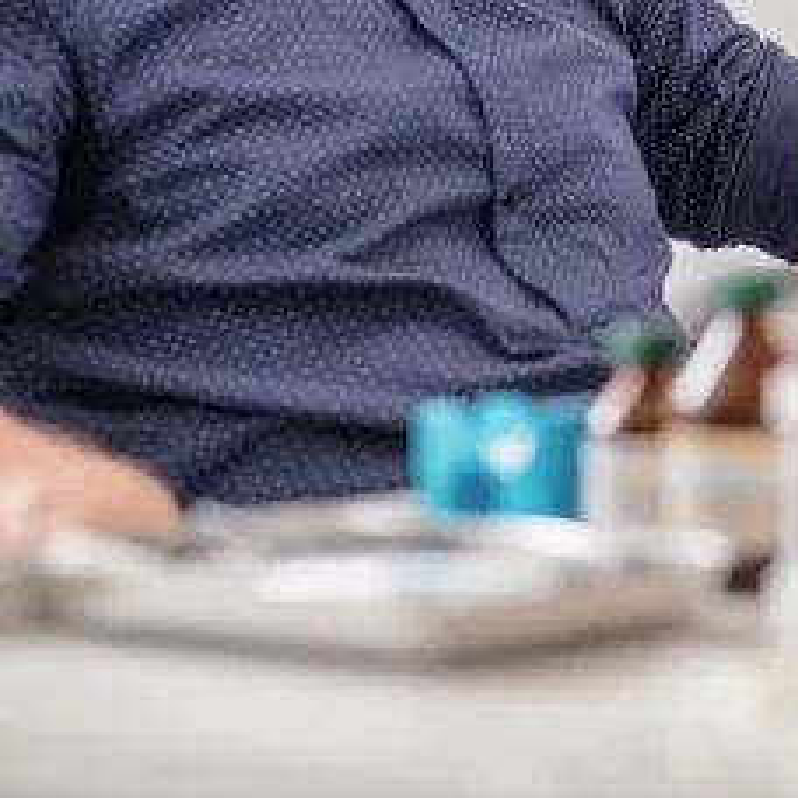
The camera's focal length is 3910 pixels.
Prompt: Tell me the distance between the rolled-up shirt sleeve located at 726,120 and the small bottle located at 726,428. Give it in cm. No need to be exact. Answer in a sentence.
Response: The real-world distance between the rolled-up shirt sleeve located at 726,120 and the small bottle located at 726,428 is approximately 72 cm.

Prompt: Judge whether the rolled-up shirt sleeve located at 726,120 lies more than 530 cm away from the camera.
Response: No.

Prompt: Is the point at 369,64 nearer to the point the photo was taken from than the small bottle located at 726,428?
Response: No.

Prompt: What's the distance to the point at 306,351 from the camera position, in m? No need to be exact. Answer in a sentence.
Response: From the viewpoint of this photo, the point at 306,351 is 1.92 m away.

